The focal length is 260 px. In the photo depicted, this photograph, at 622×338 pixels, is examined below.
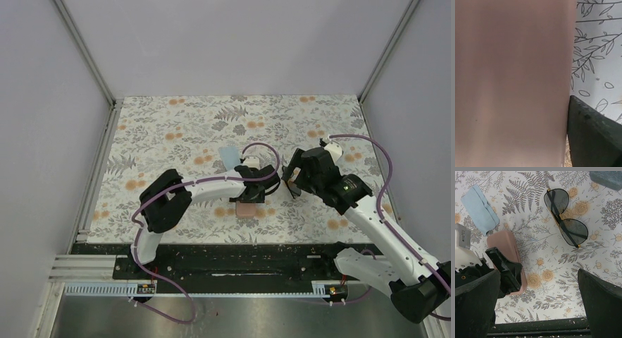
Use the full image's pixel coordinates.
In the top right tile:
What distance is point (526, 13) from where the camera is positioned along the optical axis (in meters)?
0.12

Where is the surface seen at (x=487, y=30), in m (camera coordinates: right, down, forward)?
(-0.023, -0.024, 0.116)

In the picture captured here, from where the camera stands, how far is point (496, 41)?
4.67 inches

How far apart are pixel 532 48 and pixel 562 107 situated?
0.113 ft

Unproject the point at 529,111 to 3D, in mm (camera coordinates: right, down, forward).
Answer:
(-5, 14, 134)

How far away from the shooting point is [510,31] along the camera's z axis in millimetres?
118

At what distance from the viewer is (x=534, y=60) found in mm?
124

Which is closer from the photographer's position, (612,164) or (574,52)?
(612,164)

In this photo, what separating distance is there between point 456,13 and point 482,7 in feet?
0.04

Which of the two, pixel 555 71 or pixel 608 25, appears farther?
pixel 608 25

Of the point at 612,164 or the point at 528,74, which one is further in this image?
the point at 528,74

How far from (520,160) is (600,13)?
0.302ft

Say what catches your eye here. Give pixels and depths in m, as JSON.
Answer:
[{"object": "pink case", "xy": [498, 50], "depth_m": 0.120}]

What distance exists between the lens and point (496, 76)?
125mm

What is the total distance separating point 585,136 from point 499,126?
0.145 ft

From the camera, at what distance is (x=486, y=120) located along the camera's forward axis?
0.13 m

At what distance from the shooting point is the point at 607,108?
0.574 feet

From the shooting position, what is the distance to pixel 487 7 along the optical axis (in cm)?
11.2
